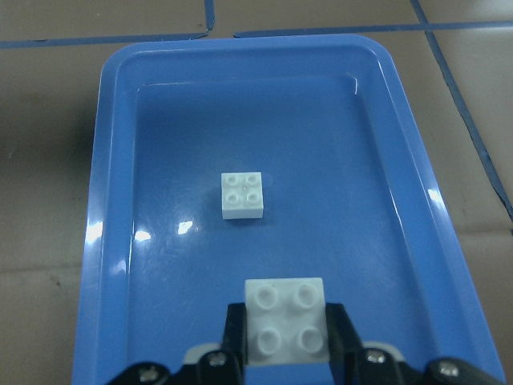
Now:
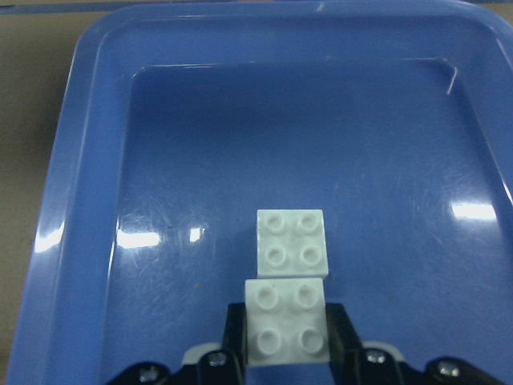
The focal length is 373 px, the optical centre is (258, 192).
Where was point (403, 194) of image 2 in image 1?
[315, 163]
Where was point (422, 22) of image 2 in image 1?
[331, 50]
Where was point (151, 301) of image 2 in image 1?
[159, 230]
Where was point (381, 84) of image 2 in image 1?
[305, 92]
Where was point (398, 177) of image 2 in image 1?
[313, 153]
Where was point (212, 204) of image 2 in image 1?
[195, 173]
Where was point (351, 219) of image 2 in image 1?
[282, 179]
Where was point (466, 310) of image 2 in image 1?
[348, 229]
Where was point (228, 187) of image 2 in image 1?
[204, 162]
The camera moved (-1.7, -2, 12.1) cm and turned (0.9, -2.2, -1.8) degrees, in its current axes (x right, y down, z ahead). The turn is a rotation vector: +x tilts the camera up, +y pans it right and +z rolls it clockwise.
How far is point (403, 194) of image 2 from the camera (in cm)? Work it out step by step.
Same point in image 1: (315, 163)
Lens distortion: small
Corrected for the turn = (315, 163) rotated by (-0.9, 2.2, 1.8) degrees = (330, 171)
Shift in x = 330 - 403 = -73 px
Pixels from centre = 330 - 258 = 72 px
Depth = (focal length * move right - pixels from centre * move ahead) / shift = (373 * (-1.7) - 72 * 12.1) / (-73) = (-634.1 - 871.2) / (-73) = -1505.3 / (-73) = 20.6 cm
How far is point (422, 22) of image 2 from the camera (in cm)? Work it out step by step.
Same point in image 1: (331, 50)
Lens distortion: small
Corrected for the turn = (331, 50) rotated by (-0.9, 2.2, 1.8) degrees = (350, 58)
Shift in x = 350 - 422 = -72 px
Pixels from centre = 350 - 258 = 92 px
Depth = (focal length * move right - pixels from centre * move ahead) / shift = (373 * (-1.7) - 92 * 12.1) / (-72) = (-634.1 - 1113.2) / (-72) = -1747.3 / (-72) = 24.3 cm
